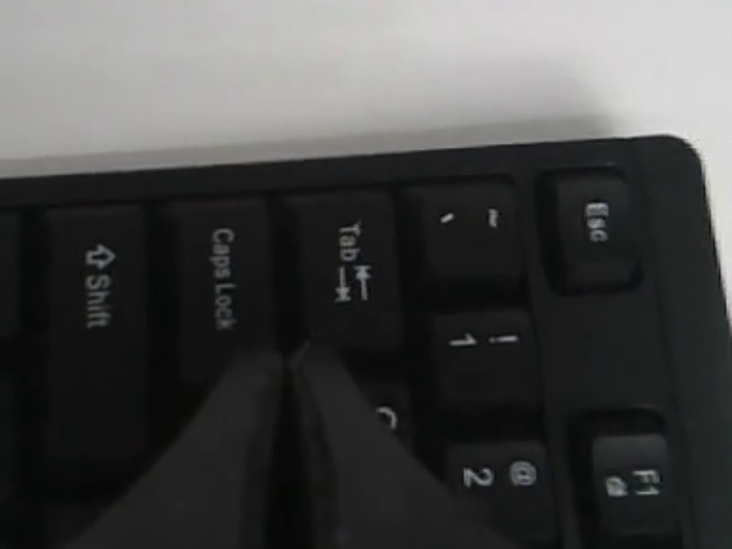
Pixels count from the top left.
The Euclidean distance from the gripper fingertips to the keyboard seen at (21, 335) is 45 mm.
